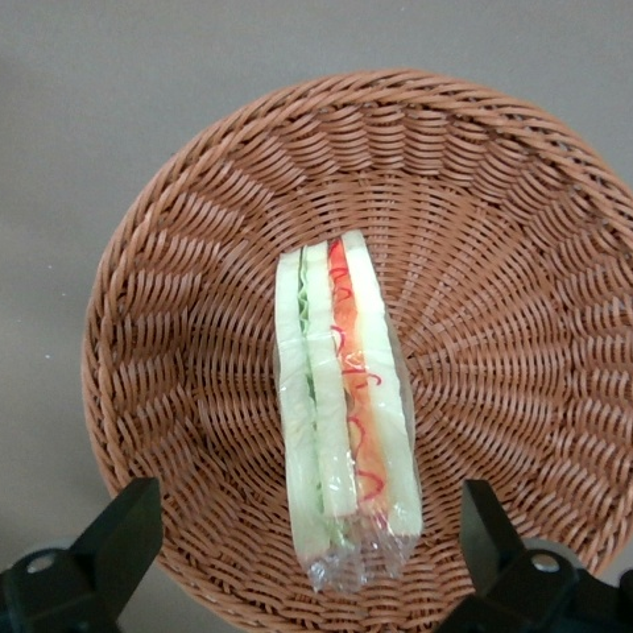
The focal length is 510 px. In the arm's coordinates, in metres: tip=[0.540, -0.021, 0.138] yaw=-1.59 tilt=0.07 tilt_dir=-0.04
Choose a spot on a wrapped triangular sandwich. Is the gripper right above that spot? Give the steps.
Wrapped triangular sandwich: at (343, 410)
Where the gripper would land: (319, 457)
Error right in the image ~ 0.009 m
Error up in the image ~ 0.014 m
Image right, in the arm's axes = (cos(yaw), sin(yaw)) = (cos(-1.59), sin(-1.59)) = (-0.019, -1.000)
Image up, in the arm's axes = (-sin(yaw), cos(yaw)) = (1.000, -0.019)
Move = error right * image right + error up * image up = 0.009 * (-0.019, -1.000) + 0.014 * (1.000, -0.019) = (0.014, -0.009) m
Goal = tip + move = (0.540, -0.021) + (0.014, -0.009) = (0.554, -0.030) m
Distance to move = sqrt(0.014**2 + (-0.009)**2) = 0.017 m
Lined up (within 0.02 m)? 0.017 < 0.02, so yes
